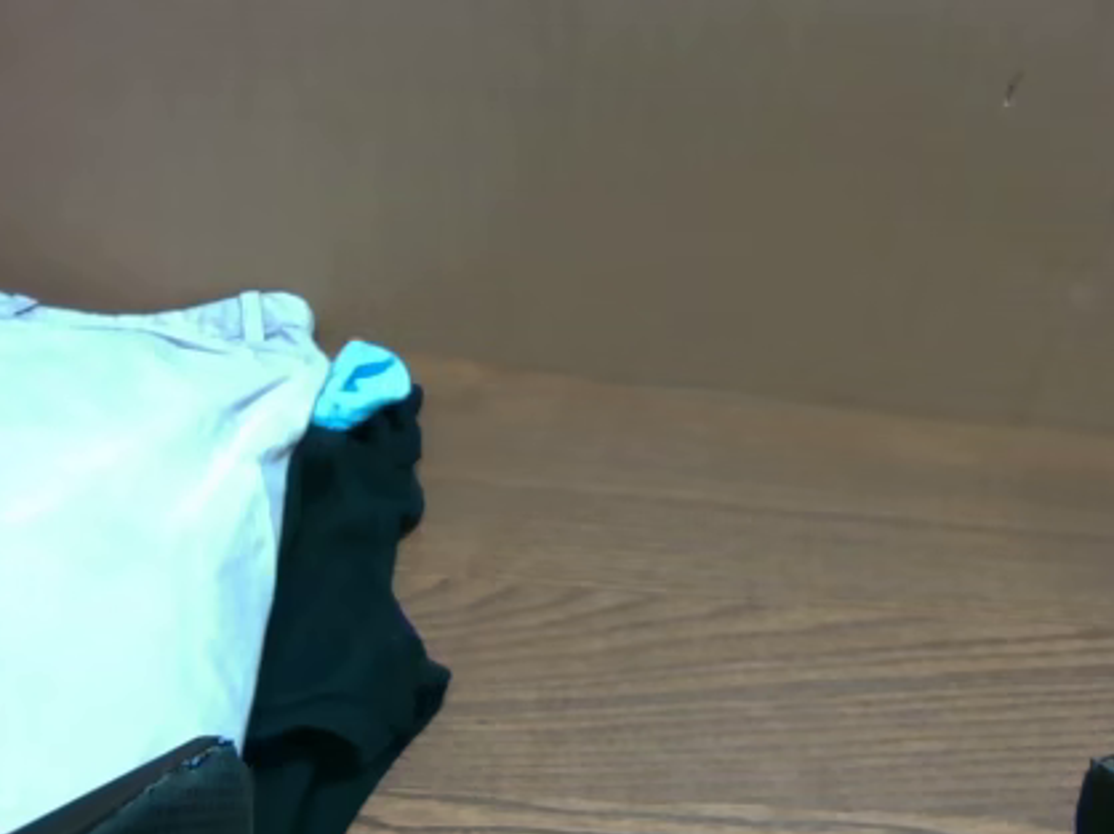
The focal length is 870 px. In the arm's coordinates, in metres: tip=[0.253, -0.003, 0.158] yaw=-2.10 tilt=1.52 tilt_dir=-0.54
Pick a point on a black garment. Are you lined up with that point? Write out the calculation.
Black garment: pixel (350, 678)
Where the gripper would land if it went straight down: below the picture
Offset right in the picture ≈ -0.090 m
Offset up in the picture ≈ 0.166 m
Picture right, in the arm's axes = (cos(yaw), sin(yaw)) = (cos(-2.10), sin(-2.10)) = (-0.505, -0.863)
Picture up, in the arm's axes = (-sin(yaw), cos(yaw)) = (0.863, -0.505)
Move = offset right · picture right + offset up · picture up = -0.090 · (-0.505, -0.863) + 0.166 · (0.863, -0.505) = (0.189, -0.006) m
New position = tip + move = (0.253, -0.003) + (0.189, -0.006) = (0.442, -0.009) m
Distance to move = √(0.189² + (-0.006)²) = 0.189 m
Lined up (within 0.02 m)? 0.189 ≥ 0.02, so no
